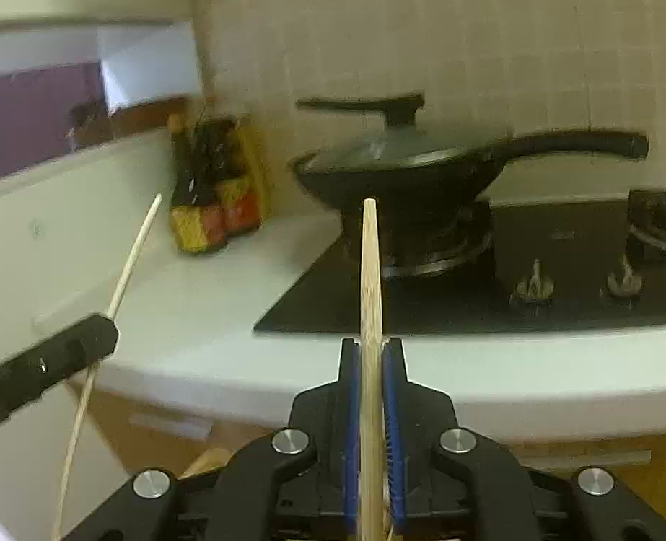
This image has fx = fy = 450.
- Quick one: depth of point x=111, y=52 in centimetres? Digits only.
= 96.3
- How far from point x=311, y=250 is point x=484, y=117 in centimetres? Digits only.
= 42.5
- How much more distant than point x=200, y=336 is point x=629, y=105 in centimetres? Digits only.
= 13.8
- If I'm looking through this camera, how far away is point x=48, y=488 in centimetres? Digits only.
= 53.9
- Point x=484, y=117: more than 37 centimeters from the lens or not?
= yes
